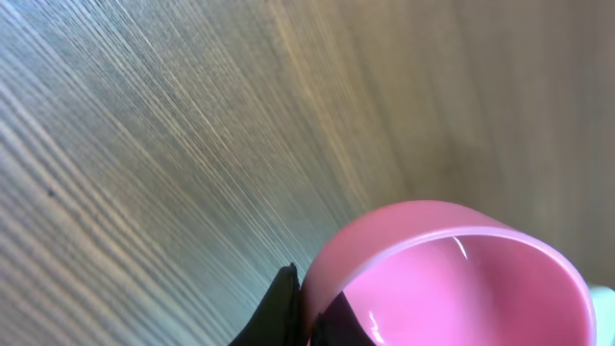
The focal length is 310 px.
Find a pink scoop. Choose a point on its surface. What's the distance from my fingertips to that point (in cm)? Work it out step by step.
Where the fingertips would meet: pixel (305, 284), depth ≈ 9.5 cm
Pink scoop: pixel (452, 282), depth ≈ 9.9 cm
Forward = object depth − fingertip depth = 9.9 − 9.5 = 0.4 cm
Right of the fingertips ≈ 4.7 cm
Down from the fingertips ≈ 0.1 cm
Straight-line distance = √(forward² + right² + down²) = √(0.4² + 4.7² + 0.1²) = 4.7 cm
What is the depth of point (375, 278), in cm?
9.9
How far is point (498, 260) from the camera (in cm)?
9.0
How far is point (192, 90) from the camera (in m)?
0.167
